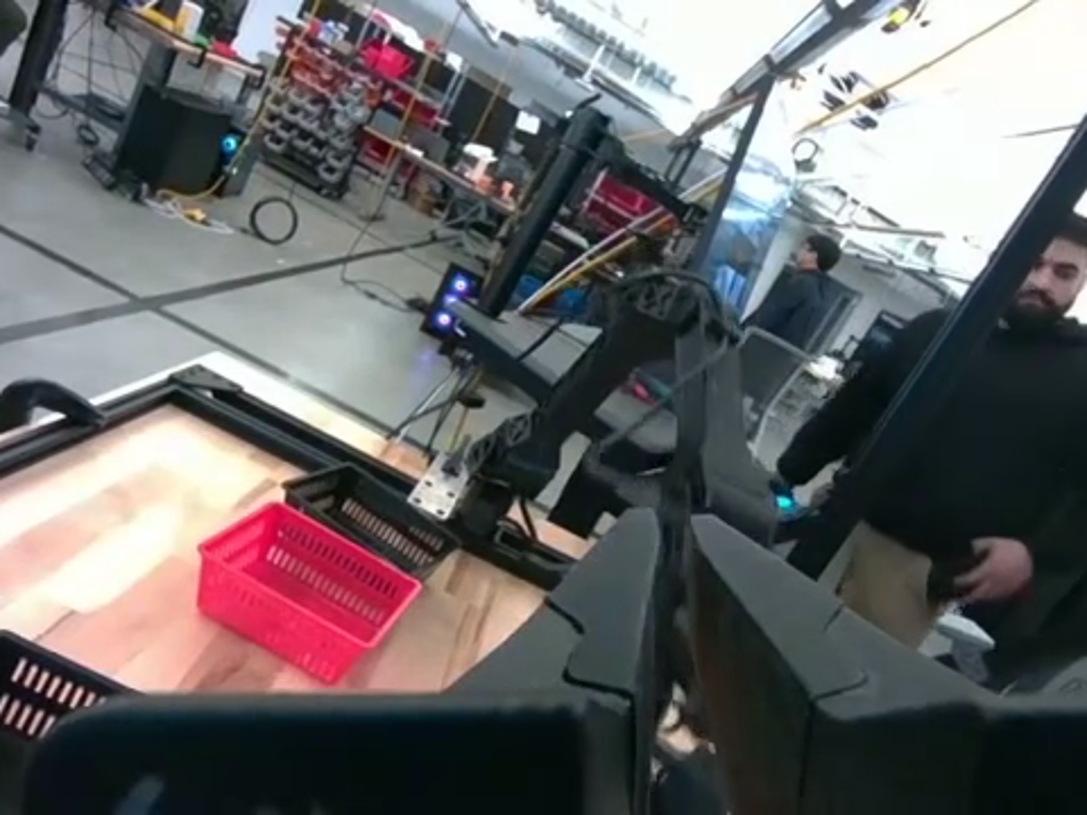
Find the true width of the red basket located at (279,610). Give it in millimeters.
142 mm
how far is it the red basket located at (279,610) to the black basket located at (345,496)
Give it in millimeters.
168 mm
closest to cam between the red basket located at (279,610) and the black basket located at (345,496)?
the red basket
